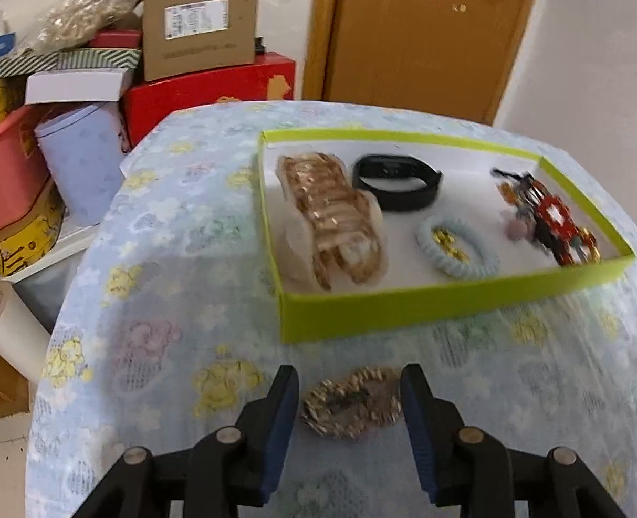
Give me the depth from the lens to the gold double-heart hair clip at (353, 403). 11.8 cm
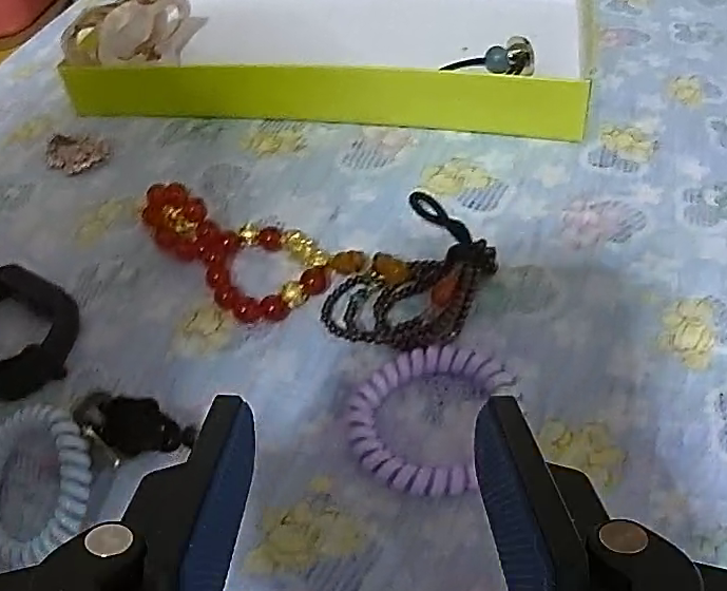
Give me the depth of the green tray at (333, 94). 28.6 cm
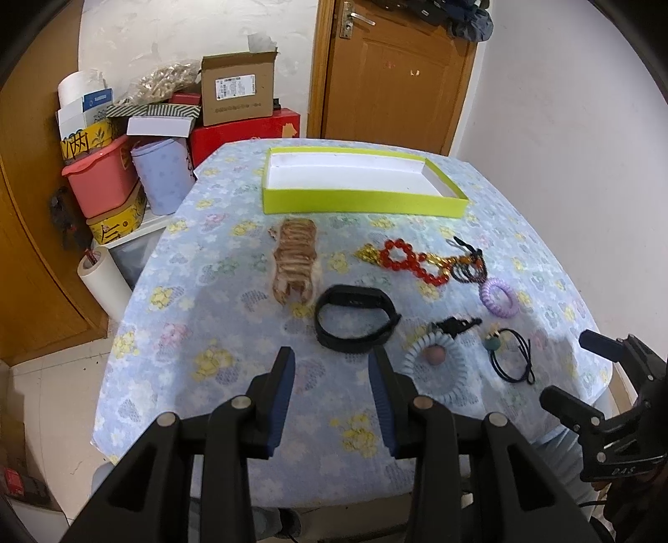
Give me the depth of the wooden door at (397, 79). 86.7 cm
